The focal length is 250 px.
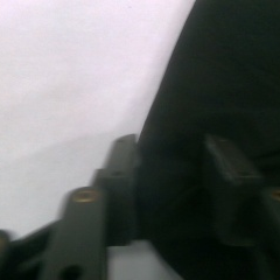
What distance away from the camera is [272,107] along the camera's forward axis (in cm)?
12.8

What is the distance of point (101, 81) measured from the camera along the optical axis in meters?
0.121

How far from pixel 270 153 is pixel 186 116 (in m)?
0.043

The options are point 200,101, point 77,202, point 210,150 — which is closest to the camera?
point 77,202

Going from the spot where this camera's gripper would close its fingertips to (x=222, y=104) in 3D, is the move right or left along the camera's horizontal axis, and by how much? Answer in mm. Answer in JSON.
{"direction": "right", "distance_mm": 28}

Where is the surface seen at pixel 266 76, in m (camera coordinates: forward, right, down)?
(0.137, 0.070, -0.035)

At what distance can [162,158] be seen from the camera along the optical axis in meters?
0.099

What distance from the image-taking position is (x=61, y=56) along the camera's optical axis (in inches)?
4.73

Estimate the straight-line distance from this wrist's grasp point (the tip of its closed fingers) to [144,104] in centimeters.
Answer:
2.8

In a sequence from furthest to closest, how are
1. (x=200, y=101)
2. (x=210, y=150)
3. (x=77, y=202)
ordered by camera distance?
(x=200, y=101) → (x=210, y=150) → (x=77, y=202)

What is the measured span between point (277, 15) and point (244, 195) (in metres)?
0.136

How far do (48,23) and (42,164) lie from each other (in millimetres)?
69

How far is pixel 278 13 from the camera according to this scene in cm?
15.6

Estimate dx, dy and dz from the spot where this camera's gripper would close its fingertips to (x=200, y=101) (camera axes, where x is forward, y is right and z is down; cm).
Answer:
(0.6, 1.6, -2.5)

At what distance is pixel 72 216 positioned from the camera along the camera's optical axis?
0.202ft

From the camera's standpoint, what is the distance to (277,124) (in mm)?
124

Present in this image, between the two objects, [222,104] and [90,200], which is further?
[222,104]

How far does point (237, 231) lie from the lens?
0.074 m

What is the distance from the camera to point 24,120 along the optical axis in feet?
0.357

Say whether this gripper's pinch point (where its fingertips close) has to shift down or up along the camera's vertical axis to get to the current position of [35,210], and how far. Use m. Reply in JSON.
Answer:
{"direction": "down", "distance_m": 0.020}

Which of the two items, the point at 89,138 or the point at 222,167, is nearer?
the point at 222,167

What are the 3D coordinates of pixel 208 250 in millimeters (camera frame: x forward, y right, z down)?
(89, 24, 39)

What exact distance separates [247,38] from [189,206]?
0.106m

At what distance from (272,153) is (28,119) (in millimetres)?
111

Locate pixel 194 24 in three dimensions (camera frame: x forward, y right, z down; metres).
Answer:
(0.133, 0.029, -0.061)

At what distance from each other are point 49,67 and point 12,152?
0.042m
